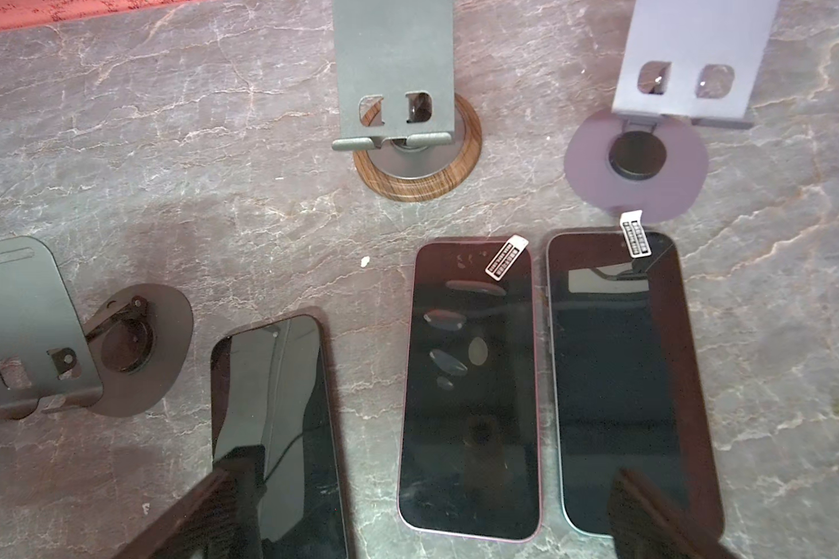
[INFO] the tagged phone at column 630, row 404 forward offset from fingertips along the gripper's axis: 83 mm
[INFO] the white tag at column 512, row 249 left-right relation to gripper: right
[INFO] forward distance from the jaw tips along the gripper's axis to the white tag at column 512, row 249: 150 mm
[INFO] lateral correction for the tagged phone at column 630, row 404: right
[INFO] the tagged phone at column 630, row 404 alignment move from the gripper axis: 110 mm right, then 55 mm down
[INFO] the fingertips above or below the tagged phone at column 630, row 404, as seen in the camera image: below
